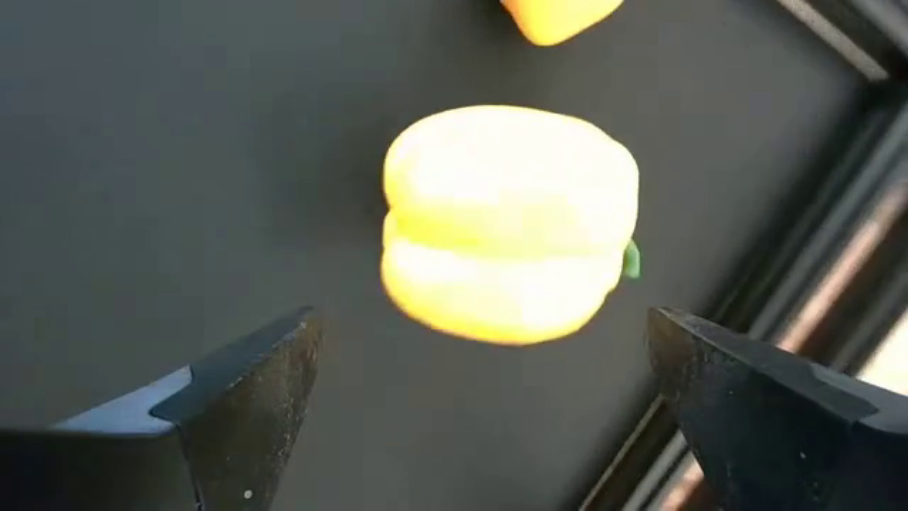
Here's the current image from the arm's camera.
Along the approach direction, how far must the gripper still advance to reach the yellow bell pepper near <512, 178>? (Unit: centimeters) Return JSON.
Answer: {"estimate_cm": 2.0}
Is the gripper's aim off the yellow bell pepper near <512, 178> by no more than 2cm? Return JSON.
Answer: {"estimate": false}
